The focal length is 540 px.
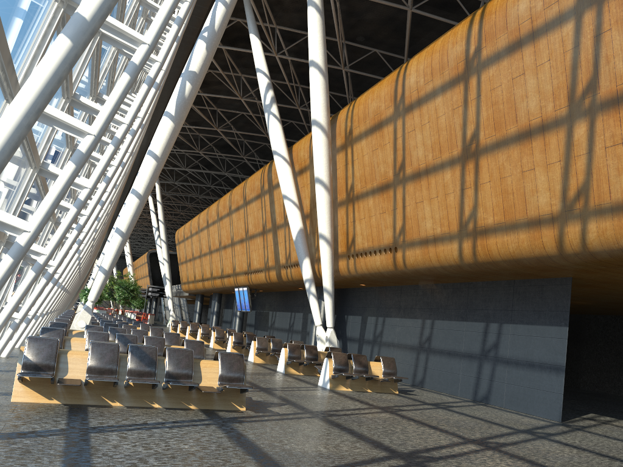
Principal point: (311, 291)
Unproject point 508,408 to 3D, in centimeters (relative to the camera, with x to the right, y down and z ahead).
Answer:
(456, 271, 1241)

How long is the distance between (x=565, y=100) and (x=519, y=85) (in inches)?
43.6

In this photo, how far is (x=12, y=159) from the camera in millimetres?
6117

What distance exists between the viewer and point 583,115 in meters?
8.66

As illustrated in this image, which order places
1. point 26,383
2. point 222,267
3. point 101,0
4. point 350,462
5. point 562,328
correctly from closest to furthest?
1. point 101,0
2. point 350,462
3. point 26,383
4. point 562,328
5. point 222,267

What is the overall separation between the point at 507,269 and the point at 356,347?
29.2ft

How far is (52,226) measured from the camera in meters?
12.5

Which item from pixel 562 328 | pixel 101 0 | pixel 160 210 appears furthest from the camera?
pixel 160 210

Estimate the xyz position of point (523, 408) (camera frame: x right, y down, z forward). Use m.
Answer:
(4.75, 2.62, 12.00)

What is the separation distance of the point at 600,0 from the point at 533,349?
6890mm

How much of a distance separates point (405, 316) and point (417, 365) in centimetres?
168

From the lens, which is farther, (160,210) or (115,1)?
(160,210)

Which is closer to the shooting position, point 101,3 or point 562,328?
point 101,3

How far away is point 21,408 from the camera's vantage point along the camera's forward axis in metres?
6.79

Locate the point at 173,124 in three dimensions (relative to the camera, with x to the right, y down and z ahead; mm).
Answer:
(-3742, -4511, 14501)

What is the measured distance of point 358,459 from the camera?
6.00 metres

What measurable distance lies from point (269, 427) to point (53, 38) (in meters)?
5.24

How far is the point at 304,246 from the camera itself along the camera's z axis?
18.8m

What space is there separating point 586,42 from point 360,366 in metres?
7.93

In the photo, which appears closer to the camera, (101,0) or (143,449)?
(101,0)

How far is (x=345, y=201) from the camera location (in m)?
16.4

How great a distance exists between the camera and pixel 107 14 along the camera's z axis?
285 cm

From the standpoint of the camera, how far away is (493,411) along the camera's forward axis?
11650mm
